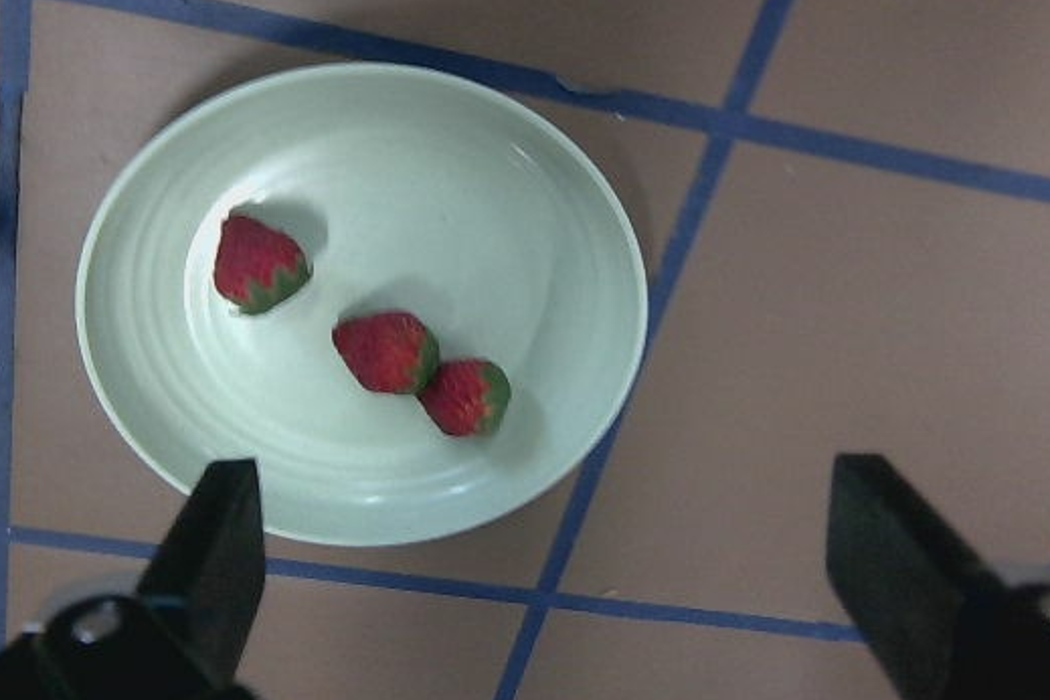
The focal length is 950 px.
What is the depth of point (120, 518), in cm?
39.6
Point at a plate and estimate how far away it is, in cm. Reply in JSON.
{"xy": [433, 201], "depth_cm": 33.3}
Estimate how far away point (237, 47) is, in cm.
30.9
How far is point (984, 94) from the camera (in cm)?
33.2
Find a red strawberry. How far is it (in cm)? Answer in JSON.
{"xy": [389, 353], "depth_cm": 33.4}
